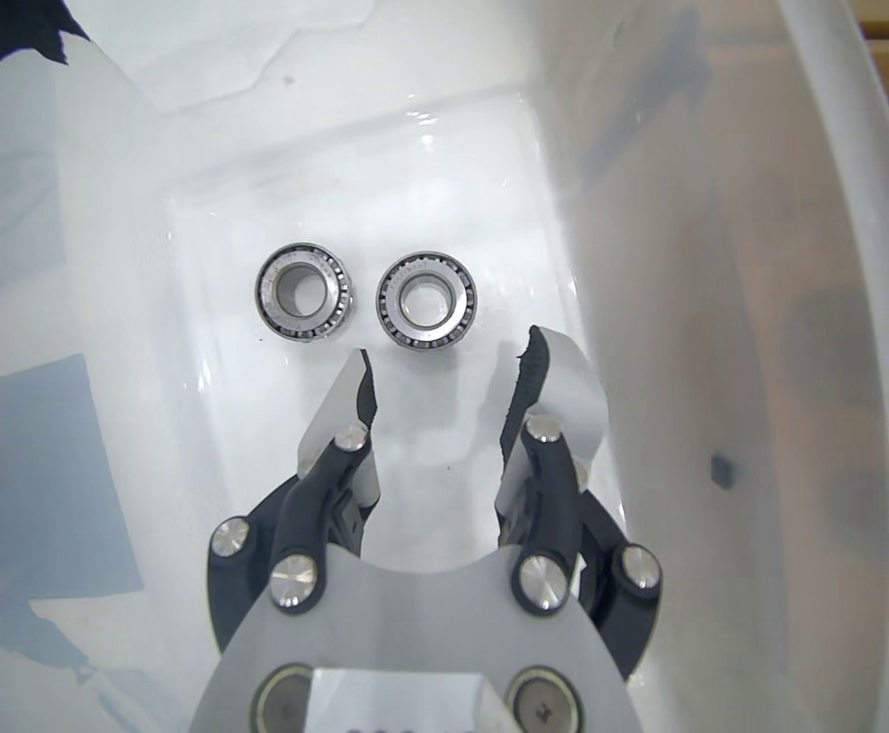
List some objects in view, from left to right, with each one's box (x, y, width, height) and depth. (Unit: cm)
white plastic bin: [0, 0, 889, 733], 14.4 cm
metal roller bearing: [255, 243, 97, 99], 12.7 cm
metal roller bearing: [376, 251, 100, 100], 12.3 cm

